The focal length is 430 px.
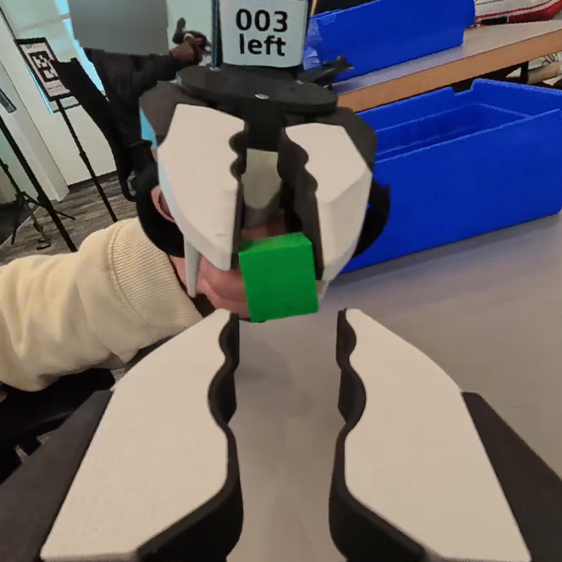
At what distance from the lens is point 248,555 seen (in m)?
0.208

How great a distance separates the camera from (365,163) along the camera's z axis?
0.530ft

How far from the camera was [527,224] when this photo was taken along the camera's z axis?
43.9 cm

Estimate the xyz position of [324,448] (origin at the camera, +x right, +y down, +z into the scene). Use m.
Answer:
(0.028, 0.107, 0.257)

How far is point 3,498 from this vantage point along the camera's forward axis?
0.066 metres

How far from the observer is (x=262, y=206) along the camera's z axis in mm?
213

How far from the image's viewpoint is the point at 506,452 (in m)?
0.074

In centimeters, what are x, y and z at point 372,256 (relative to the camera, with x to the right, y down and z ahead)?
(9.2, -2.0, 43.5)

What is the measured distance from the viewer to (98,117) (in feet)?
7.054

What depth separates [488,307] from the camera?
0.340m

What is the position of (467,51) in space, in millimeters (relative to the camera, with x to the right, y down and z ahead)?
(323, -383, 803)

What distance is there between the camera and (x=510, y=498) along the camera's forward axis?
65 mm

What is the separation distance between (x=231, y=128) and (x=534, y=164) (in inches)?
13.69
